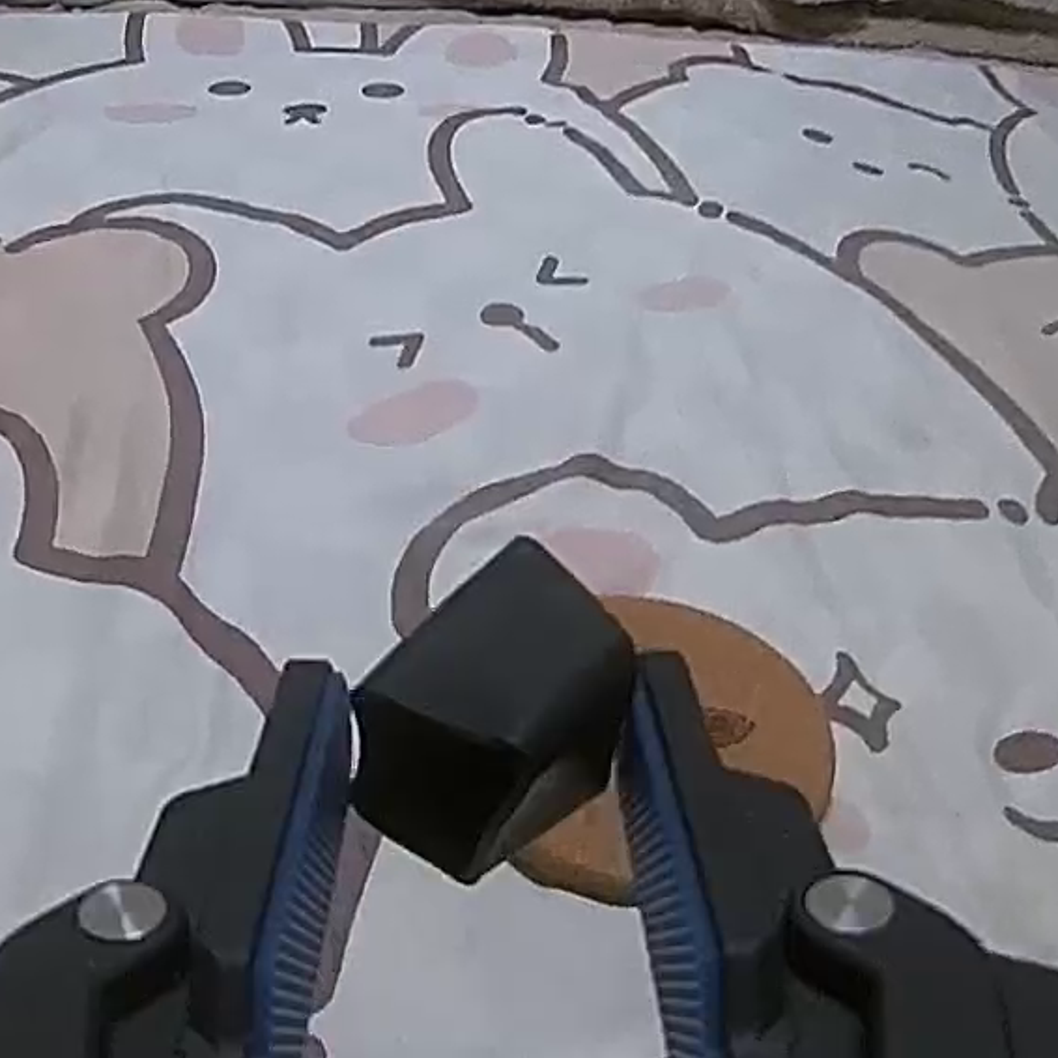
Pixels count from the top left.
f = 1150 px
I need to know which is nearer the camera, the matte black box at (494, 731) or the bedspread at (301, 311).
The matte black box is closer to the camera.
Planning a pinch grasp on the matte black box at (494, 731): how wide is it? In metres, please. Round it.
Around 0.03 metres, I'd say.
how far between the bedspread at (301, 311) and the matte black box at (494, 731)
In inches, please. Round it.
That's roughly 14 inches.
